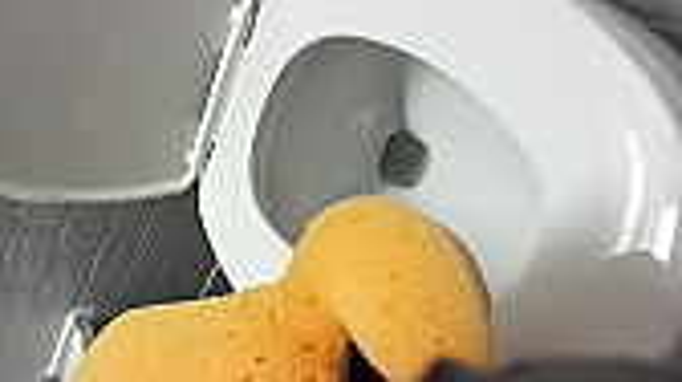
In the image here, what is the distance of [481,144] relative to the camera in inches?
17.97

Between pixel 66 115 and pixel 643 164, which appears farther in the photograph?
pixel 66 115

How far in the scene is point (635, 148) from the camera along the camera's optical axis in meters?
0.164

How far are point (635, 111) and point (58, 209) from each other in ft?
2.829

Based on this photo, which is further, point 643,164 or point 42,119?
point 42,119

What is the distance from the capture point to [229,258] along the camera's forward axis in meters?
0.400

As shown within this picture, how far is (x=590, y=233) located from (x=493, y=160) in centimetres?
28.9

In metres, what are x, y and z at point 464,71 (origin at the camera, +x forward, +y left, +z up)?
(0.220, -0.083, 0.077)

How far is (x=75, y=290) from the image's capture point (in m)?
0.827

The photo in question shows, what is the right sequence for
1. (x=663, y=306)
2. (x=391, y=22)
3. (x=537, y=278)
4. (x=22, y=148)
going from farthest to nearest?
(x=22, y=148) → (x=391, y=22) → (x=537, y=278) → (x=663, y=306)

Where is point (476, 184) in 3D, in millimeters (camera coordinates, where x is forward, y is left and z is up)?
(462, -190, 12)

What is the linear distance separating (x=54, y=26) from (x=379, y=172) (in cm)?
45.3

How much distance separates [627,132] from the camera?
0.166 metres

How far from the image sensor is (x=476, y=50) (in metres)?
0.215

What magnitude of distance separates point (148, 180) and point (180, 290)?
27.23 inches

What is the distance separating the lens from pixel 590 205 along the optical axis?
0.577 ft

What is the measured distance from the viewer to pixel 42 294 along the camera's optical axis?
78.3 centimetres

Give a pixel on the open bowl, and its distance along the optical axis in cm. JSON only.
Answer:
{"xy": [407, 152], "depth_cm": 57.1}
